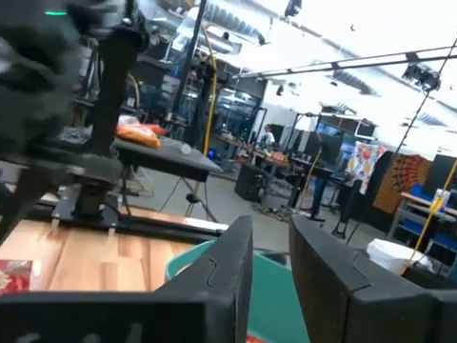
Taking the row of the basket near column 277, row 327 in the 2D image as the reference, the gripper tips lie above it.
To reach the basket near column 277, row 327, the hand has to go right.
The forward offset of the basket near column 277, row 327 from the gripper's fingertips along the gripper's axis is 24.9 cm.
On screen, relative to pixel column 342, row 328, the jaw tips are higher.
